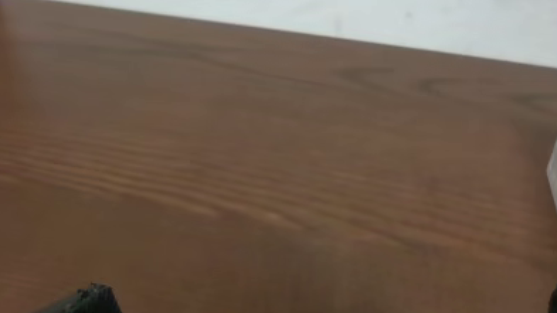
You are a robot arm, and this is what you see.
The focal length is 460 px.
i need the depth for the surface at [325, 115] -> About 45.8 cm
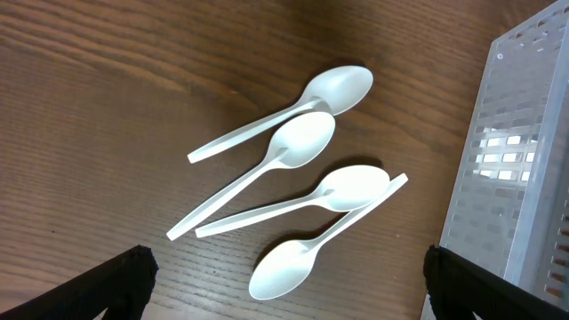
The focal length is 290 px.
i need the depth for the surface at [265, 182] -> About 25.0 cm
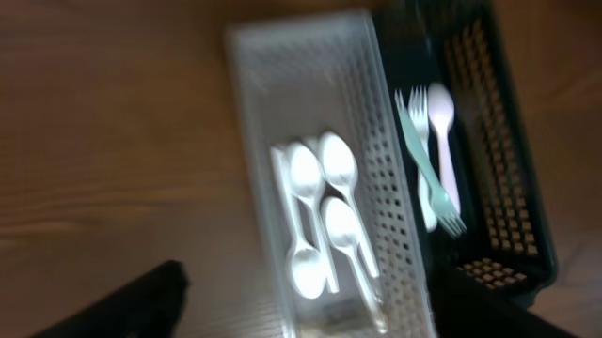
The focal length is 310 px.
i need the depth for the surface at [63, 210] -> About 31.5 cm
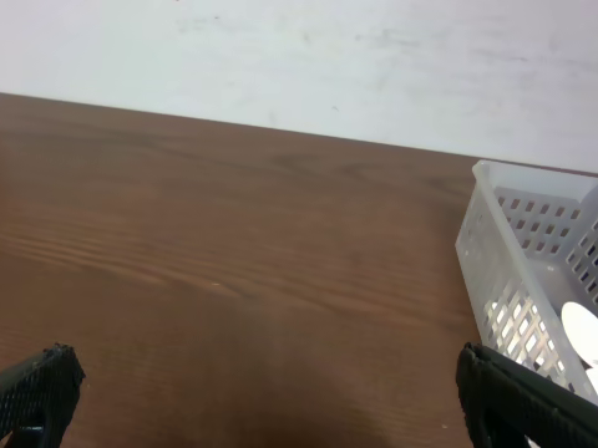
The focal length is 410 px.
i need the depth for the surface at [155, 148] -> About 52.2 cm
